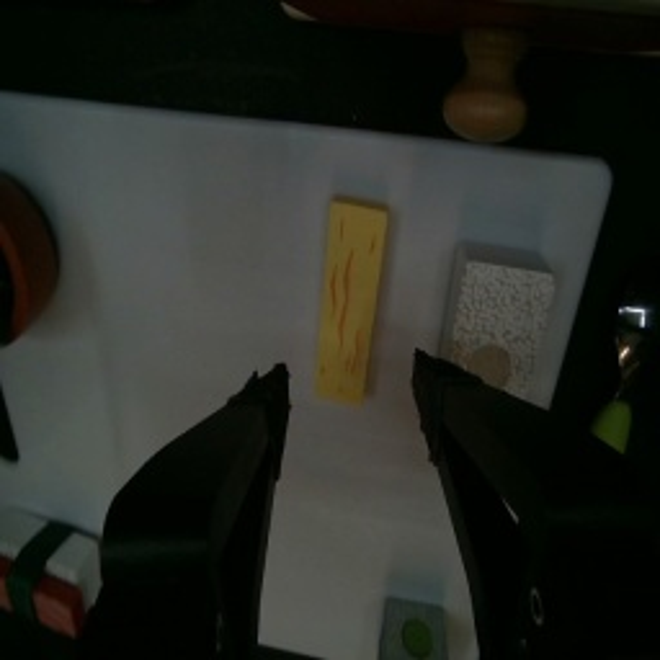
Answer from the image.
Weighing the egg @ [354, 300] against point [408, 612] for camera distance, the nearer is the egg @ [354, 300].
From the viewpoint of this photo, the rice @ [498, 305] is 0.170 m away.
In the real scene, the white board @ [181, 233] and the egg @ [354, 300] are separated by 0.093 m, point to point.
Seen from the camera, the white board @ [181, 233] lies at a depth of 0.207 m.
The z-distance from the camera to point [212, 475] is 0.080 m.
Checking point [354, 532] against point [390, 174], the farther from the camera turns out to be point [354, 532].
